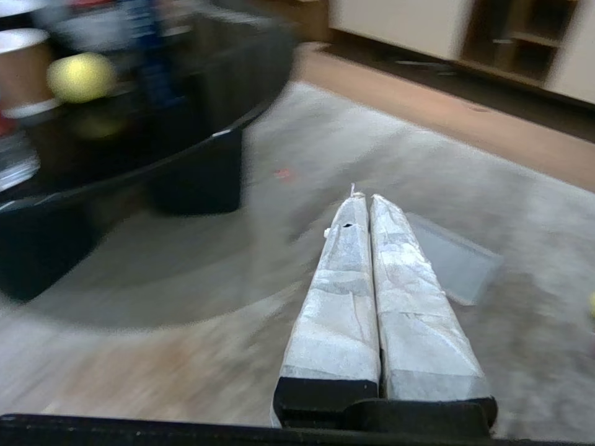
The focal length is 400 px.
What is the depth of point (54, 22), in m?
0.73
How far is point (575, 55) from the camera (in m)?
1.32
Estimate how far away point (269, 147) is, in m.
1.31
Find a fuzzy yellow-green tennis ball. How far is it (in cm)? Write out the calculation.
Location: (82, 75)
Opposite edges: (49, 86), (114, 69)
Size in the image = √((114 − 49)² + (86 − 69)²) = 67 px
True size ≈ 9.6 cm
Distance = focal length × true size / size in the image = 400 × 9.6 / 67 = 57.3 cm
